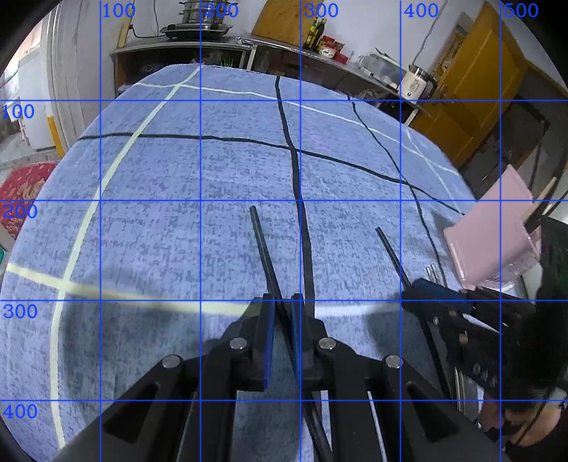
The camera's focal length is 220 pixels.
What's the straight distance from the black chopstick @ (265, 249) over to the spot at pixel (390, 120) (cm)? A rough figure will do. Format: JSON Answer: {"result_cm": 48}
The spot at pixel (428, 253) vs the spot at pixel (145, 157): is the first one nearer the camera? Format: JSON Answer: {"result": false}
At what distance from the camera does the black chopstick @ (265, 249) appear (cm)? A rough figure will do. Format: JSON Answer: {"result_cm": 14}
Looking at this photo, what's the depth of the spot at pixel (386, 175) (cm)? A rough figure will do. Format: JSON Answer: {"result_cm": 25}
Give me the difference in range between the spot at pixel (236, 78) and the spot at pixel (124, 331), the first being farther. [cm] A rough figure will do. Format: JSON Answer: {"result_cm": 21}
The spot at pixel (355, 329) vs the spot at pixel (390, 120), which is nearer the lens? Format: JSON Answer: {"result": "spot at pixel (355, 329)"}
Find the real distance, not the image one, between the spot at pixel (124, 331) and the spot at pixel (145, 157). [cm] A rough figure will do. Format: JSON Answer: {"result_cm": 14}
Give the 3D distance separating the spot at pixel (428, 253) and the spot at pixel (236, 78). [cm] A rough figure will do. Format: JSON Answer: {"result_cm": 40}
